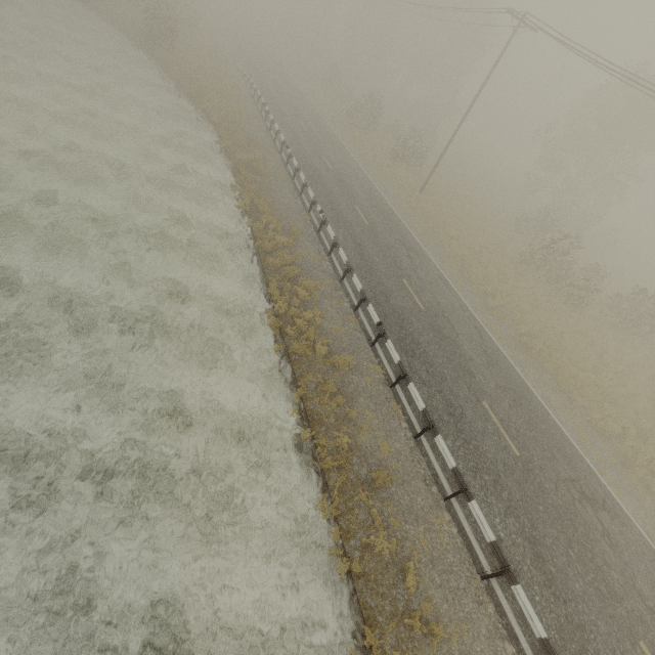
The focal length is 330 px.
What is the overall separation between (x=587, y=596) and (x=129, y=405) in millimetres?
14194

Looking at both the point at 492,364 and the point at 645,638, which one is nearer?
the point at 645,638

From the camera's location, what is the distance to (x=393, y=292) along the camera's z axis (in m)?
16.4

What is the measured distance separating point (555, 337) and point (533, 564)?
13.4 meters

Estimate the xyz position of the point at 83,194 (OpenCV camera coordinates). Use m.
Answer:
(-11.17, -6.07, 14.99)

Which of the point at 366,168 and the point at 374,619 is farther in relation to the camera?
the point at 366,168

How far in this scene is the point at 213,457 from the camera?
367 inches

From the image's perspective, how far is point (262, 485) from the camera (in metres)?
9.27

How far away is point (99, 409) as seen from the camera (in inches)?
360

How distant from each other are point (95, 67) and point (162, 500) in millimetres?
32504

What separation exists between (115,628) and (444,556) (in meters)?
7.88

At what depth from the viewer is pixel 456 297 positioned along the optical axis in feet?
60.3

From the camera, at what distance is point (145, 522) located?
7844mm

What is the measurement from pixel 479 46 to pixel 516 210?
24931 mm

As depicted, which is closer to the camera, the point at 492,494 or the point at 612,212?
the point at 492,494

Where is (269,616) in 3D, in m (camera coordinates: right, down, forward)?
(-1.32, 6.58, 7.45)

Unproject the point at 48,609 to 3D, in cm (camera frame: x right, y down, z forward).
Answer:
(-549, 555, 644)

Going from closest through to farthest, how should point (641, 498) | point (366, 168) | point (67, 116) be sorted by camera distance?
point (641, 498), point (67, 116), point (366, 168)

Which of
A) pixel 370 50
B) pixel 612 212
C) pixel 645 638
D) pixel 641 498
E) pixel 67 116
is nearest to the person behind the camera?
pixel 645 638

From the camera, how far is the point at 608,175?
3027 cm
